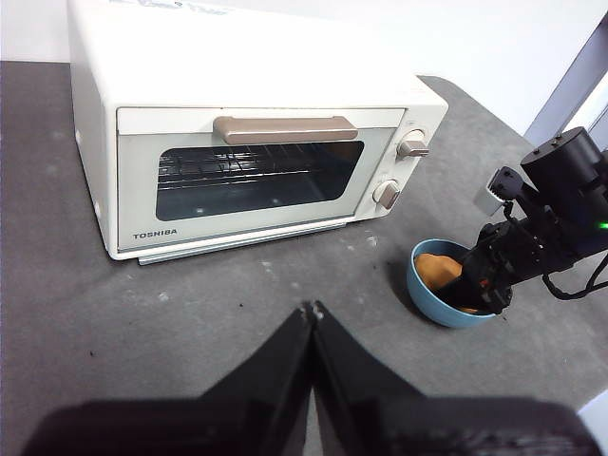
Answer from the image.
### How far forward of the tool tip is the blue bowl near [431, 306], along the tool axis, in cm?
about 32.8 cm

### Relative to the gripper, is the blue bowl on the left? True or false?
false

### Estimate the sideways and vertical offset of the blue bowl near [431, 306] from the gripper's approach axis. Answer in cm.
right: 13.8 cm, down: 18.6 cm

